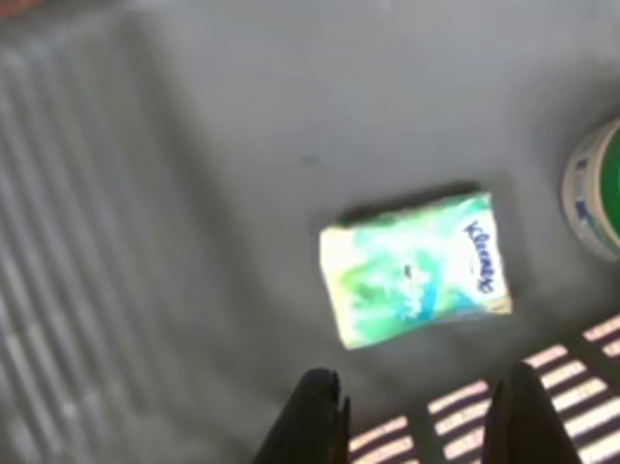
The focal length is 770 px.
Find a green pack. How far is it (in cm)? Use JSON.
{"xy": [410, 266], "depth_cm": 32.2}
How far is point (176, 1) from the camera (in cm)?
36.0
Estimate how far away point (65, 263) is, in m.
0.348
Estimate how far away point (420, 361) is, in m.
0.342
